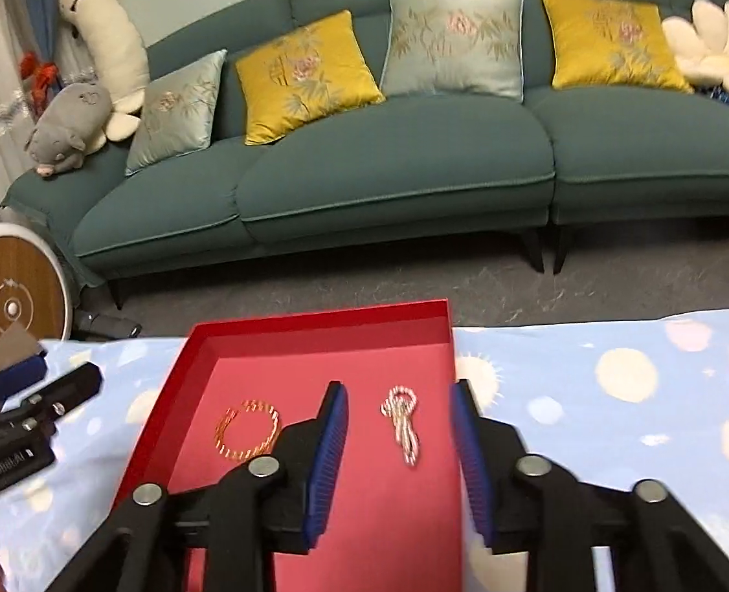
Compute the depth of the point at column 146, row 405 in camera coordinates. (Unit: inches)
Approximately 14 in.

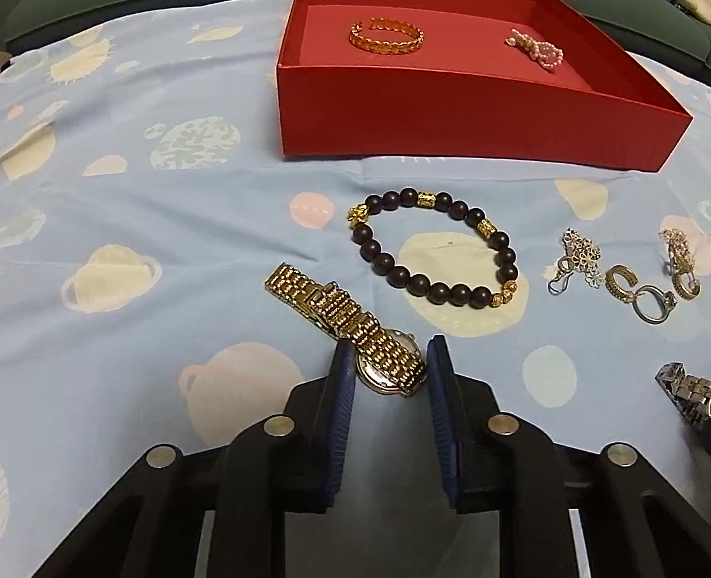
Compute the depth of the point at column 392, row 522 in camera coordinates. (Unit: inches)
Approximately 4 in.

